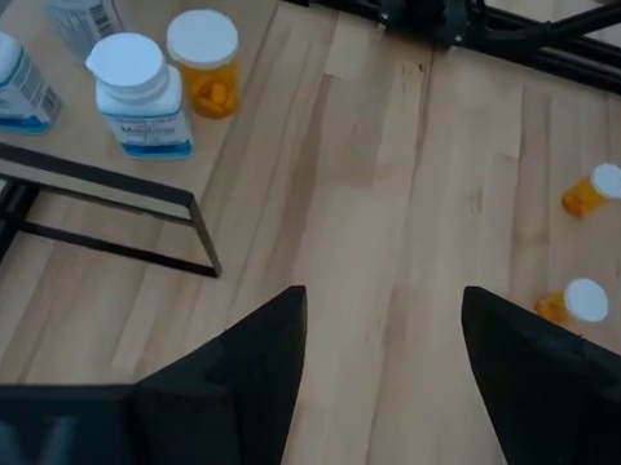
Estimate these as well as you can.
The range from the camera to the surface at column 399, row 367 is 42.7 cm.
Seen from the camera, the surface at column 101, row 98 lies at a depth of 26.1 cm.
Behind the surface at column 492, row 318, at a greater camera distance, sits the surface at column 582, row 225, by 42.1 cm.
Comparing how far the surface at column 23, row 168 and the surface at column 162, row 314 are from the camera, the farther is the surface at column 162, row 314.
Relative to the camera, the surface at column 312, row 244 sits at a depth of 46.7 cm.
